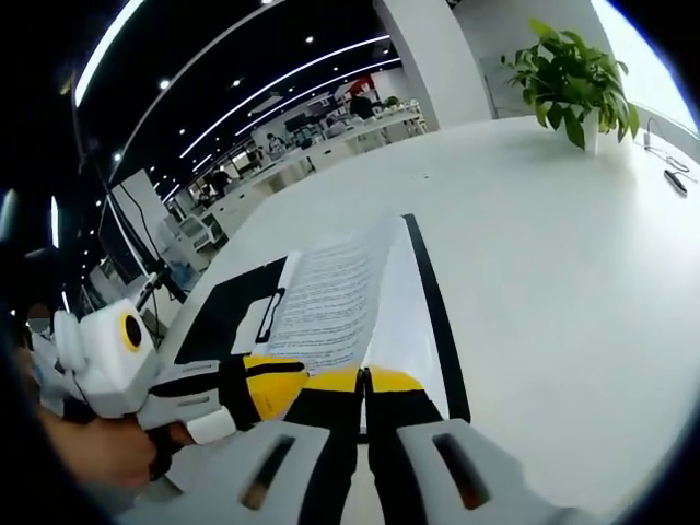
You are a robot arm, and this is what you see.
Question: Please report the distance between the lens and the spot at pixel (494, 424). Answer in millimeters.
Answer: The spot at pixel (494, 424) sits about 113 millimeters away.

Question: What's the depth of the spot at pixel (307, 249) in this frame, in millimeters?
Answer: Estimated at 393 millimeters.

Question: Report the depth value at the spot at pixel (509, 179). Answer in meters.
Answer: 0.339 meters.

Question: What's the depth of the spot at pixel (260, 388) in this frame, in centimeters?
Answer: 12.8 centimeters, roughly.

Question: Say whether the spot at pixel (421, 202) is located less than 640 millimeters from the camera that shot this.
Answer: yes

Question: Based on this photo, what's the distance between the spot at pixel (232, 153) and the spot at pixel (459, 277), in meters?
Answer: Around 6.356 meters.

